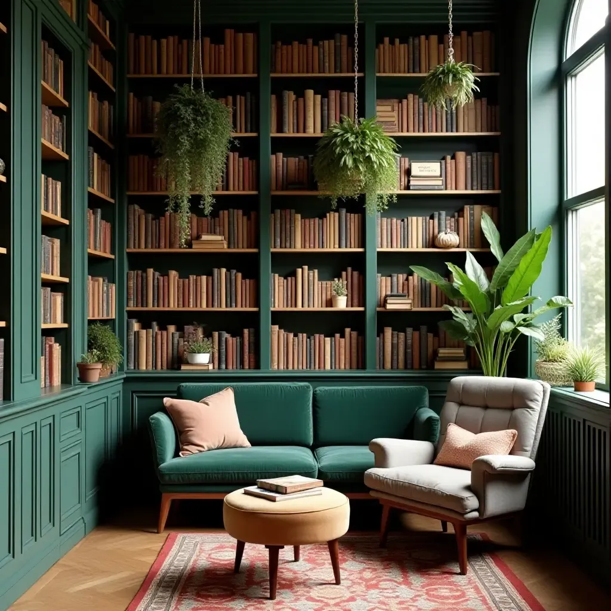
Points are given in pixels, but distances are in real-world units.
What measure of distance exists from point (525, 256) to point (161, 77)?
9.67ft

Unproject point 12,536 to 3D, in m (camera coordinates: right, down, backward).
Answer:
(-1.36, 1.08, -3.33)

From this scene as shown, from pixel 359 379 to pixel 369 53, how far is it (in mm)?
2374

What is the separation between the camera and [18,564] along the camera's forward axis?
3.39m

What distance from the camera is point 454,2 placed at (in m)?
5.23

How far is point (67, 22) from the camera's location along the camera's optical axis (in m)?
4.21

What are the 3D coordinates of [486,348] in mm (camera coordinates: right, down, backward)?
(1210, 289, -4777)

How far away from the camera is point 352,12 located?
5.24 meters

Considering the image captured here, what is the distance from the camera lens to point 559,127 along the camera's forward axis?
4879 millimetres

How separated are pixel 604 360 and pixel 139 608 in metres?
2.88

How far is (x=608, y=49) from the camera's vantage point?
3.67m

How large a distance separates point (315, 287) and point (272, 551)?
2369mm

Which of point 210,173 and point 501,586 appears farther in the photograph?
point 210,173

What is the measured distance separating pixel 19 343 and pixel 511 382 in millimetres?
2785

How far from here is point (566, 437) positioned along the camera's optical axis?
418cm

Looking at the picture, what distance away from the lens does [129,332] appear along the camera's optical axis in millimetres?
5285

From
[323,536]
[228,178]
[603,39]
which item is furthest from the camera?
[228,178]

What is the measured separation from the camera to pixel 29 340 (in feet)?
12.1

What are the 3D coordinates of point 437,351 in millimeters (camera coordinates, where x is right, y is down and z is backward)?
(976, 337, -5281)

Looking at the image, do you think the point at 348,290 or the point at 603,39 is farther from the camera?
the point at 348,290

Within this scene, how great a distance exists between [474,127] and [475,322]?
1499 mm

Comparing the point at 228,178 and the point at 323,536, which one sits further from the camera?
the point at 228,178

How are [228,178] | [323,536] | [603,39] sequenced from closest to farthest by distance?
[323,536]
[603,39]
[228,178]
